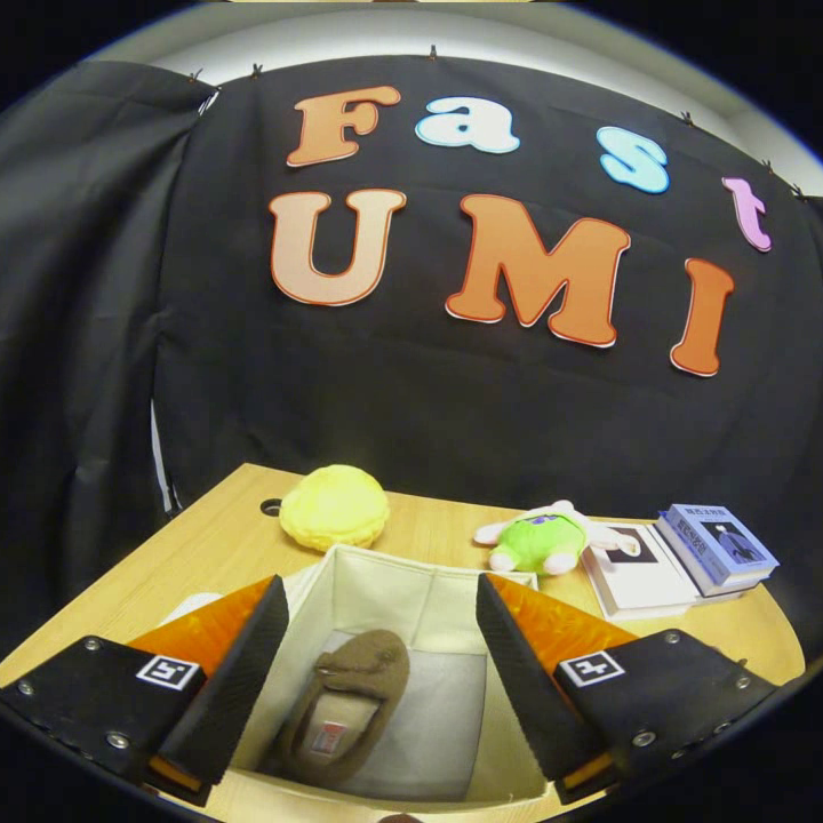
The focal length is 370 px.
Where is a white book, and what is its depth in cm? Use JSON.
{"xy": [645, 590], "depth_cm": 40.8}
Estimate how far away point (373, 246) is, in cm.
69.7
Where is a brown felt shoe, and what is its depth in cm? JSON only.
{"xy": [360, 676], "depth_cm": 29.3}
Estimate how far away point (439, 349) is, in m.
0.740
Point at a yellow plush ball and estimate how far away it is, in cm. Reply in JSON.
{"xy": [335, 504], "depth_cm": 51.0}
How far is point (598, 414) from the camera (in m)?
0.707
